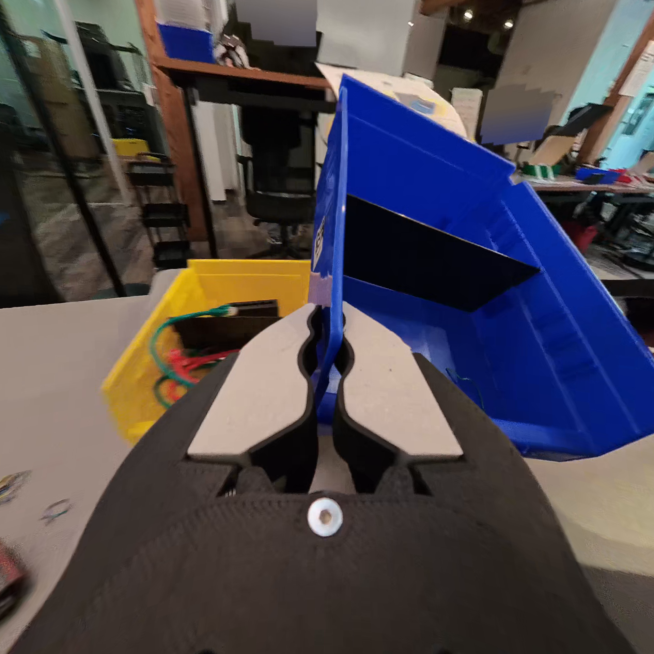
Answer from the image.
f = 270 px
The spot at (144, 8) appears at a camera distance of 1.72 metres.
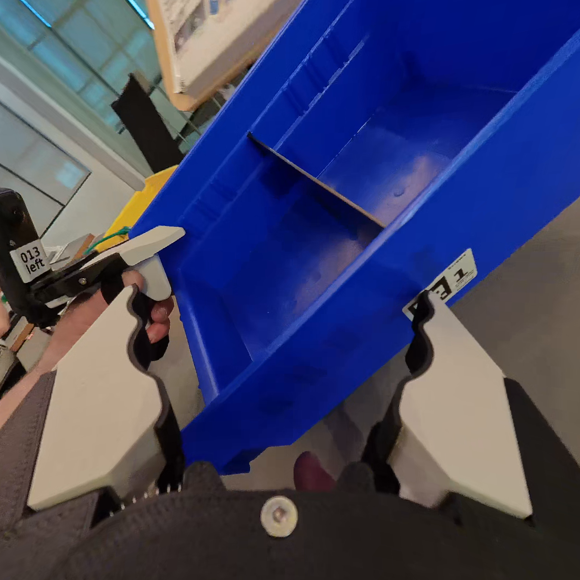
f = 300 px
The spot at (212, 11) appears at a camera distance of 0.37 metres.
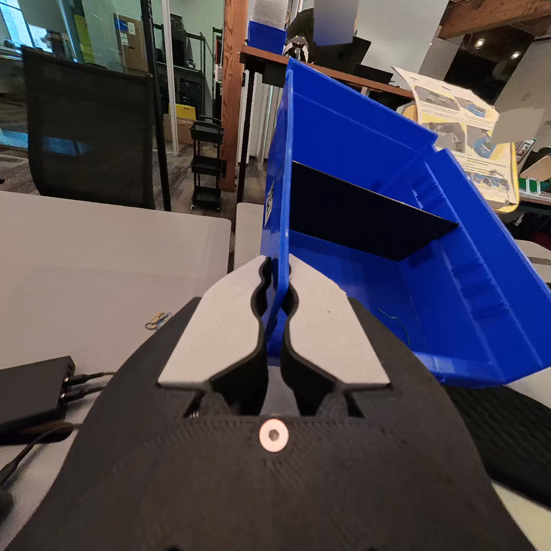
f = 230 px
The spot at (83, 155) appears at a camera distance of 0.81 metres.
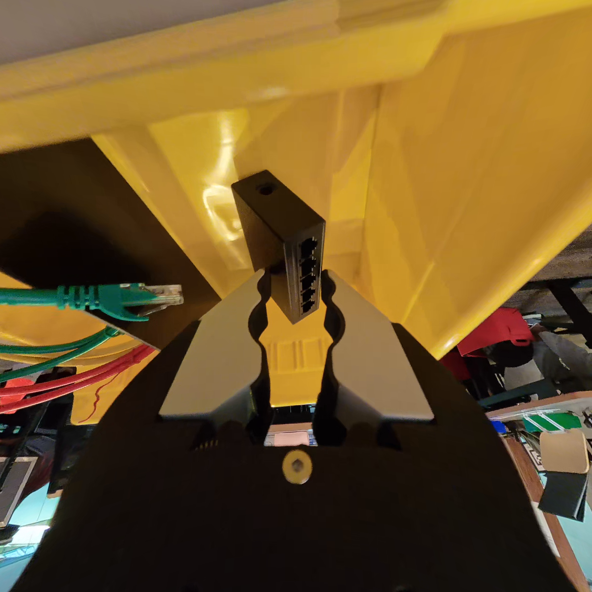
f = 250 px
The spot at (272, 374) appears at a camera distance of 0.21 metres.
